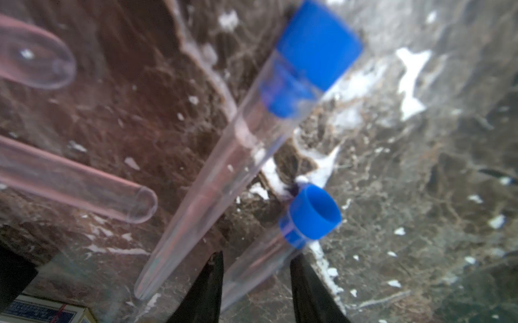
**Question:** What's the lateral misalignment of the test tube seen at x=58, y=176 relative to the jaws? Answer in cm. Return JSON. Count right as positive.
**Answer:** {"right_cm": -7.9}

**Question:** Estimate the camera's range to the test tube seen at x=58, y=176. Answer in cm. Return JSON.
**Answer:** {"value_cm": 7.3}

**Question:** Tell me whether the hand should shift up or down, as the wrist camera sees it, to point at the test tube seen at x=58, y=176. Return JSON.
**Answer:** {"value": "up"}

